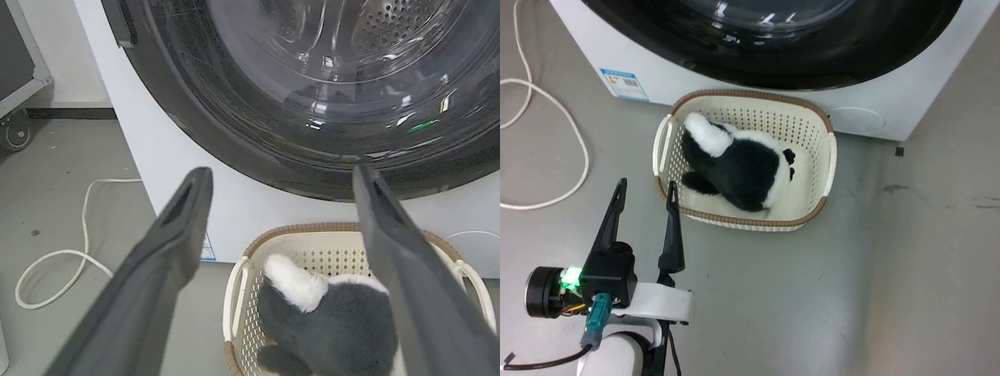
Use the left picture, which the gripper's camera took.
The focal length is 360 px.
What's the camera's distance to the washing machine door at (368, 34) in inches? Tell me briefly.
The camera is 14.7 in from the washing machine door at (368, 34).
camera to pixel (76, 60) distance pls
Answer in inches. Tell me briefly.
The camera is 43.0 in from pixel (76, 60).
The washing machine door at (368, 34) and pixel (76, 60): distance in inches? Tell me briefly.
Around 39.1 in, point to point.
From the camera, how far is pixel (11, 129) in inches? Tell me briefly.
Around 43.2 in.
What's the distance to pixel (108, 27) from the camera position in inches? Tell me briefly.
Roughly 15.6 in.
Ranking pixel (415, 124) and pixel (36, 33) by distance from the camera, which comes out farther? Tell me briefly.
Pixel (36, 33) is more distant.
